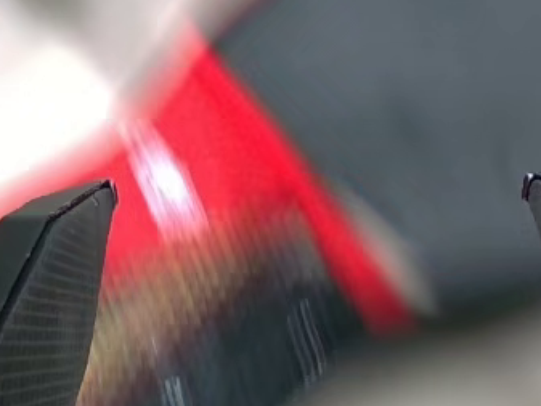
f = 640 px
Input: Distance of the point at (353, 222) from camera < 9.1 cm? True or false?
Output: false
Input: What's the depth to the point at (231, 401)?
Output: 18.1 cm
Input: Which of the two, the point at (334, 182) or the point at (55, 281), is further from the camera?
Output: the point at (334, 182)
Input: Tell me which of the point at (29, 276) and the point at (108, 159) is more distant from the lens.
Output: the point at (108, 159)
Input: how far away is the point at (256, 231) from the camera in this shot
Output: 20.3 cm
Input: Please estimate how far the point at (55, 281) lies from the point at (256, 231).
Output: 12.7 cm
